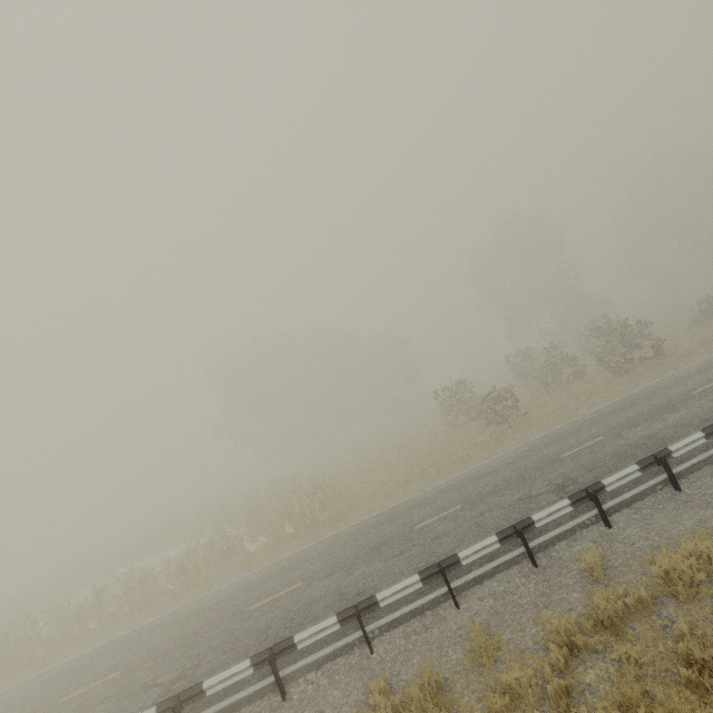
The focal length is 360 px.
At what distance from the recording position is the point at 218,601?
13016 millimetres

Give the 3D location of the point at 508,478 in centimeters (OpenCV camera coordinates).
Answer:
(548, 440, 1285)

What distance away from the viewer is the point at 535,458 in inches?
539

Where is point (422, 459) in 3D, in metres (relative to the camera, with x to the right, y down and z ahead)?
(3.80, 5.91, 20.44)

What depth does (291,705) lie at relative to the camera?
7.10m

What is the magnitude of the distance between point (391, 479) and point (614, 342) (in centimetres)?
1520

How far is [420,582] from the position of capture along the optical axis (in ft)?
26.6

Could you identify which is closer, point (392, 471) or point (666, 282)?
point (392, 471)

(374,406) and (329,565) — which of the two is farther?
(374,406)

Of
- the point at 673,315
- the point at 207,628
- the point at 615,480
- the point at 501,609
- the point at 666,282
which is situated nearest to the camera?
the point at 501,609

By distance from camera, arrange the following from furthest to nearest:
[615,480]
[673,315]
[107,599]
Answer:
1. [673,315]
2. [107,599]
3. [615,480]

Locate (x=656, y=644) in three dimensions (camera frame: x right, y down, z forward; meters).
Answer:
(4.49, 4.31, 5.33)

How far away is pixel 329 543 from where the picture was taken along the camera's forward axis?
557 inches

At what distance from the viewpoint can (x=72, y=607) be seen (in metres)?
16.6

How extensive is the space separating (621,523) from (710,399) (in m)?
7.63

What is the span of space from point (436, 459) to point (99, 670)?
15.3 meters

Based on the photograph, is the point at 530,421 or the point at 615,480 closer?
the point at 615,480

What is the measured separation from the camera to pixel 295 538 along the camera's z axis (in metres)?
17.2

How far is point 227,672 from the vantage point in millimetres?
7527
